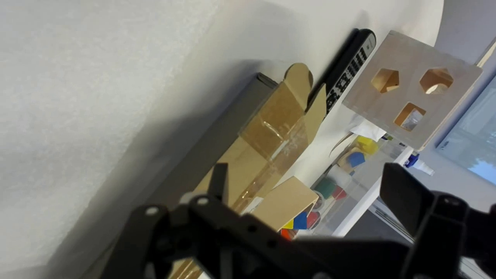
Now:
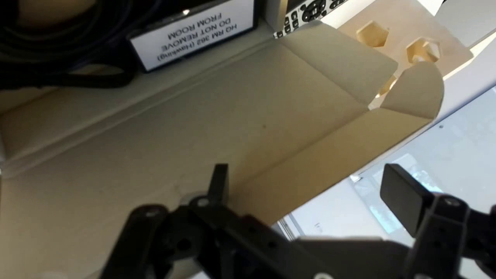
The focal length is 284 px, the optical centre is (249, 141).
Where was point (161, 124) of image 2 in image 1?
hidden
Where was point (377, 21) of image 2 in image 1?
[385, 68]
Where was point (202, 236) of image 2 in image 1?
on the gripper
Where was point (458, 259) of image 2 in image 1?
on the gripper
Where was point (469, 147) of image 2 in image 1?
out of view
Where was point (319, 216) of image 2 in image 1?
hidden
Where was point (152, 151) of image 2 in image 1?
hidden
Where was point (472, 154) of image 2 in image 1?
out of view
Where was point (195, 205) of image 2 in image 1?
on the gripper
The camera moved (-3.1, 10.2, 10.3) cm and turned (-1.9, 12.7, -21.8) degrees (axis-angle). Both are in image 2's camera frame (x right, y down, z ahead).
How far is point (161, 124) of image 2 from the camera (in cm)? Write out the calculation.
In image 1: hidden, so can't triangulate
Depth ≈ 23.8 cm
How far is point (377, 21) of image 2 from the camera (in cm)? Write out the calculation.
In image 1: (385, 68)
Lens distortion: small
With the camera's turn undone = (385, 68) rotated by (1.9, -12.7, 21.8) degrees = (333, 105)
Parallax in y = 105 − 21 = 84 px
Pixels from centre = 105 − 141 = -36 px
Depth = (focal length × move down − pixels from centre × move ahead) / parallax = (284 × 10.2 − (-36) × 10.3) / 84 = (2896.8 − (-370.8)) / 84 = 3267.6 / 84 = 38.9 cm
